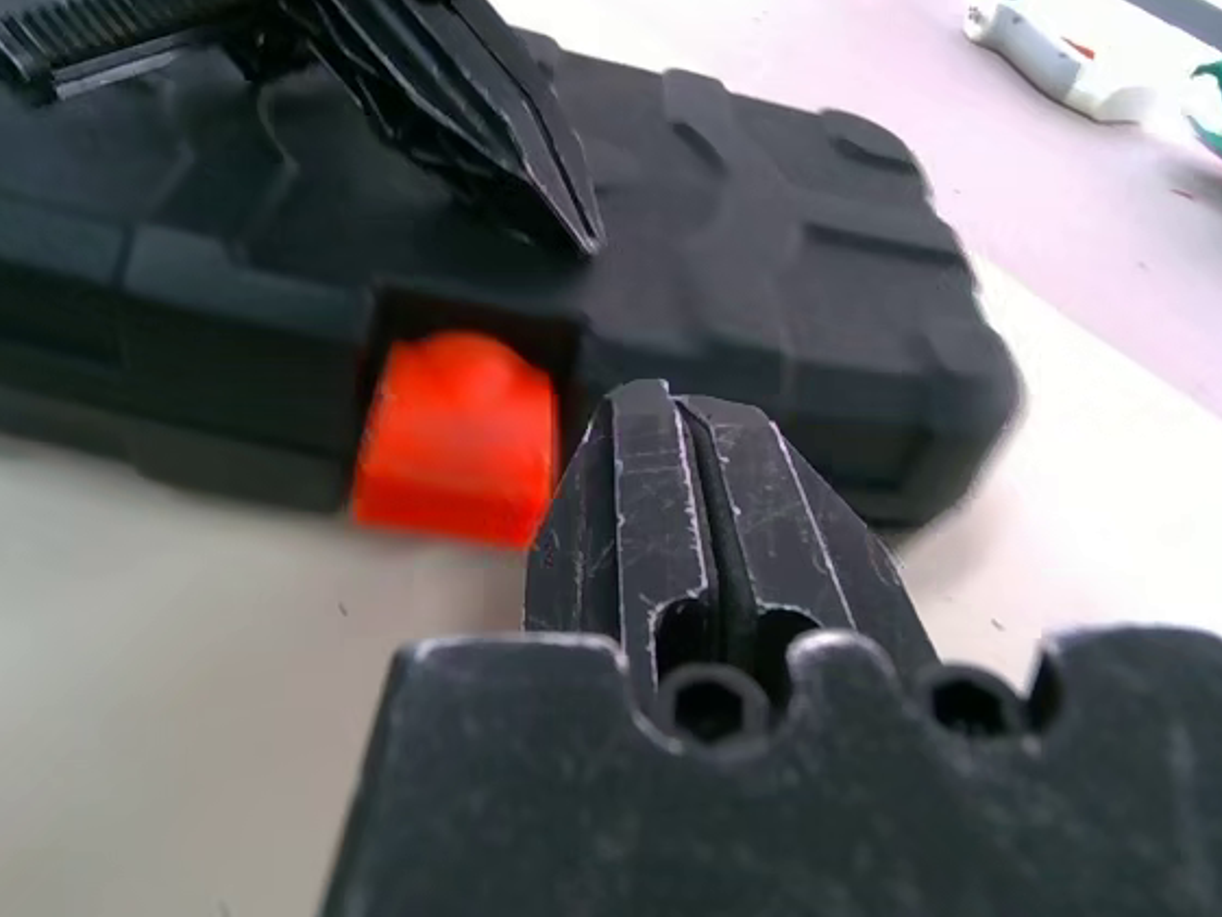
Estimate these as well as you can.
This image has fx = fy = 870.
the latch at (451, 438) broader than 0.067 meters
nope

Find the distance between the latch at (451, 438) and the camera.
0.136 meters

